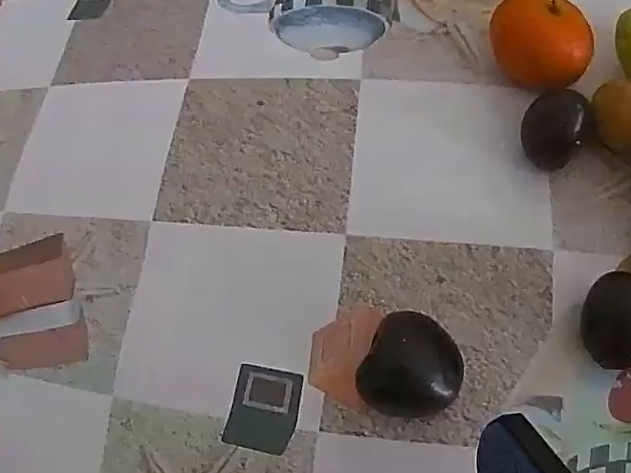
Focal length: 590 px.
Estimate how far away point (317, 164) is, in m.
0.196
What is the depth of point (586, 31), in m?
0.162
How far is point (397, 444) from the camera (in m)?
0.154
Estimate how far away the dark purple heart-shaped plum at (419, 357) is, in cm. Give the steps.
Actual span: about 2.7 cm
Opposite edges: (390, 416), (437, 323)
Span in the image = sqrt((437 - 390)^2 + (416 - 323)^2) = 104 px
Distance = focal length * actual span / span in the image = 590 * 2.7 / 104 = 15.3 cm
